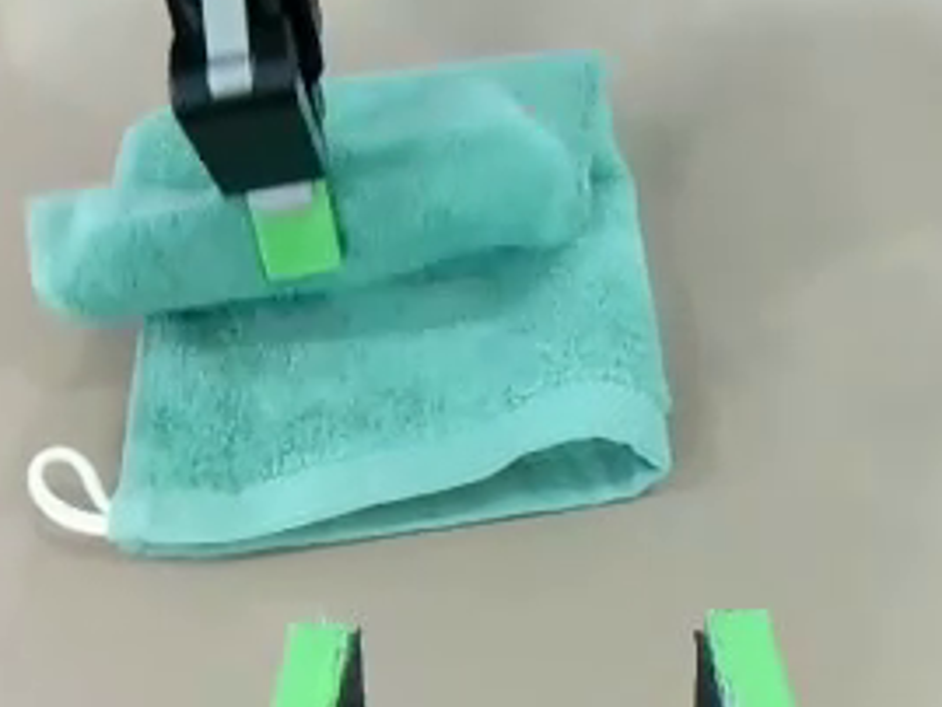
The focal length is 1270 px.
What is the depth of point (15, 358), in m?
0.422
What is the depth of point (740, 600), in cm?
33.3
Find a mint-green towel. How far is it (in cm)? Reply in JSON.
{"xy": [460, 379], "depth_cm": 38.9}
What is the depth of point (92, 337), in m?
0.422
